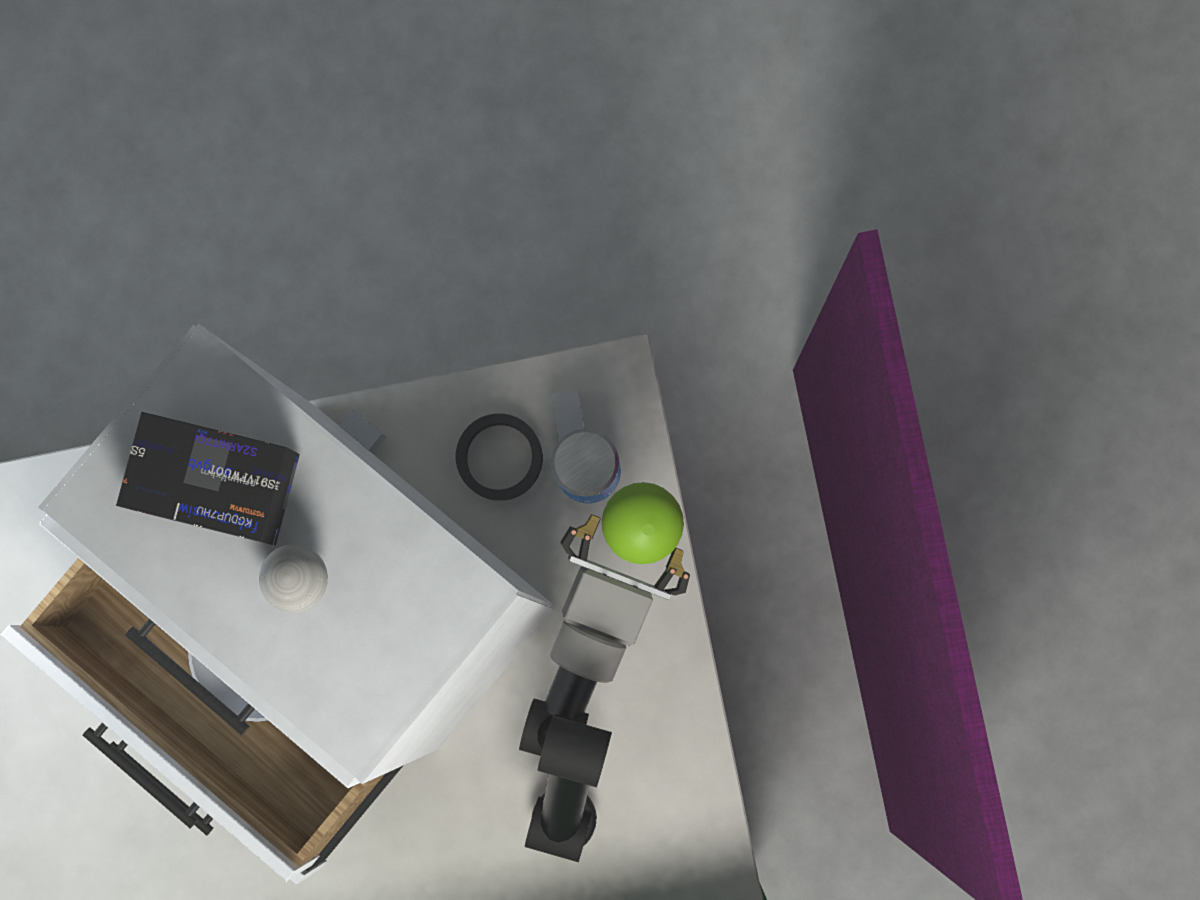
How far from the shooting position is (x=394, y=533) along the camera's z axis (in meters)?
1.628

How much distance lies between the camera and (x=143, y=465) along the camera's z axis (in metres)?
1.582

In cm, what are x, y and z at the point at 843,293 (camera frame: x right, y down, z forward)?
(26.9, -17.3, 211.9)

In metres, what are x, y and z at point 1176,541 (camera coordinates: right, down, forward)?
(0.848, 0.135, 2.819)

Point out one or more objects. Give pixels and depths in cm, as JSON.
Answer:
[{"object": "can", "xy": [586, 466], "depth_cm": 208.4}, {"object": "ball", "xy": [293, 578], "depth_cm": 157.1}]

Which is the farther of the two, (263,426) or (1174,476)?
(1174,476)

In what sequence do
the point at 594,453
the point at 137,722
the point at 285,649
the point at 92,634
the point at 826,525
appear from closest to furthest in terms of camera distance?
the point at 285,649 < the point at 137,722 < the point at 92,634 < the point at 594,453 < the point at 826,525

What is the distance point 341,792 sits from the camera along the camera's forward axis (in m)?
1.881

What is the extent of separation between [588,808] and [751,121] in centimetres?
121.3

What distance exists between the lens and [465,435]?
2.179m

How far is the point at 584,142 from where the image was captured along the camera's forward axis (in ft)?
9.541

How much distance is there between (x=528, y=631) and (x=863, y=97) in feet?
3.967

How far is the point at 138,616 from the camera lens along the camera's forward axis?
1905mm

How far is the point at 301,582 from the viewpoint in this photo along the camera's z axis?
5.158ft

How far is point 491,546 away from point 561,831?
0.369m

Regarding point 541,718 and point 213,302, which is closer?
point 541,718

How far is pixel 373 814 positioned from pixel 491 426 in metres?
0.459

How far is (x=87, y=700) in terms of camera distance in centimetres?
176.8
